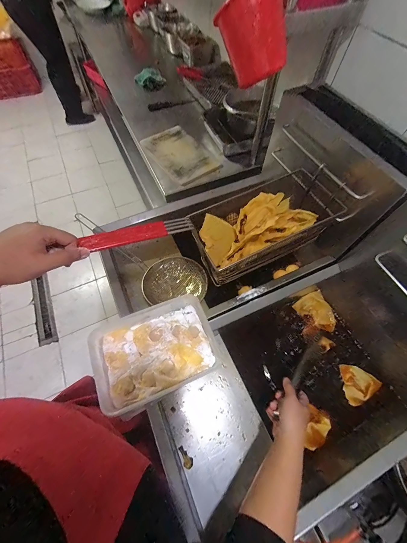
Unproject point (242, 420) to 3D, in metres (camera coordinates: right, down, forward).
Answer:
(0.091, 0.349, 0.518)

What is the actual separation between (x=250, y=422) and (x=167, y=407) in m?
0.199

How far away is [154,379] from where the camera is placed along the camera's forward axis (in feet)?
1.491

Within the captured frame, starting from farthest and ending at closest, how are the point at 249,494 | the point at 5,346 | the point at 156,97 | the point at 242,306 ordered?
the point at 5,346, the point at 156,97, the point at 242,306, the point at 249,494

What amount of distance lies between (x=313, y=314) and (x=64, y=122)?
2757mm

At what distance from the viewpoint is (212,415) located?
0.523m

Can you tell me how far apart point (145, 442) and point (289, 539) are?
0.263m

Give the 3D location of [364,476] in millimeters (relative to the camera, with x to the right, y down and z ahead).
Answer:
(297, 377, 408)

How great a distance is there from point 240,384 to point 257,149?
78.8 centimetres

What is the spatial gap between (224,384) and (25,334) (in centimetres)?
135.7

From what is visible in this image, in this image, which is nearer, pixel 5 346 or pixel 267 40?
pixel 267 40

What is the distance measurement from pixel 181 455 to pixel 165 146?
98.5 cm

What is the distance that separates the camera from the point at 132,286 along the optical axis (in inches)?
25.84

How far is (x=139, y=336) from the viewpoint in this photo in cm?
50.3

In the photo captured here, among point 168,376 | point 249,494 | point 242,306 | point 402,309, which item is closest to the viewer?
point 249,494

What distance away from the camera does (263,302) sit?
0.576 meters

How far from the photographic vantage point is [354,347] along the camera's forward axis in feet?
2.174

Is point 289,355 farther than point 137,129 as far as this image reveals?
No

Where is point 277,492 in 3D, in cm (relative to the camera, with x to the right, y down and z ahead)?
(11.1, 33.4, 33.4)

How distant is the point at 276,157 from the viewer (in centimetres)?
66.3

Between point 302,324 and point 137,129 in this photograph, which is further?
point 137,129

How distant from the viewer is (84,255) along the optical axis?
0.323 meters

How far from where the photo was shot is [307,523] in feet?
1.239
